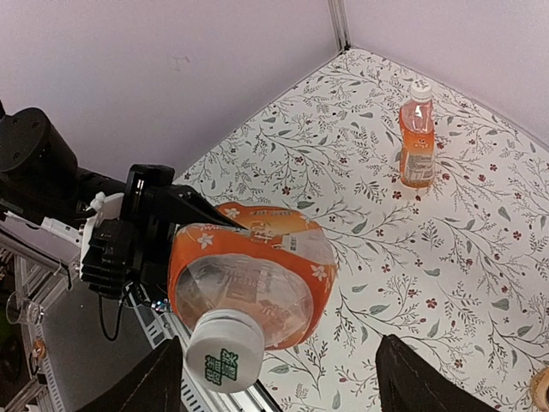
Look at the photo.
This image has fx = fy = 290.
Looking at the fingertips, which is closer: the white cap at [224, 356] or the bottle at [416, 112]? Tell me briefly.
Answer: The white cap.
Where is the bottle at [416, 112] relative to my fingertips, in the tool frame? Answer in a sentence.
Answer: You'd move 19.6 cm right, 5.0 cm up and 32.0 cm forward.
